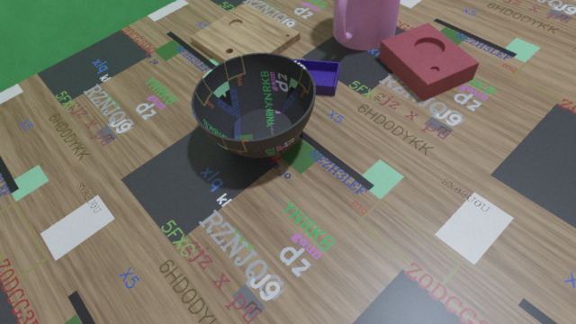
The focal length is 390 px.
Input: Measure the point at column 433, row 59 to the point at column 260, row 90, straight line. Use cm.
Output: 19.1
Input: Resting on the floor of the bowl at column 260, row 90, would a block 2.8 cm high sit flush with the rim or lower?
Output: yes
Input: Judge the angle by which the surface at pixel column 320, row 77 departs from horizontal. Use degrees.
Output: 0
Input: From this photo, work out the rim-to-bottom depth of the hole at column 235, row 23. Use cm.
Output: 0.4
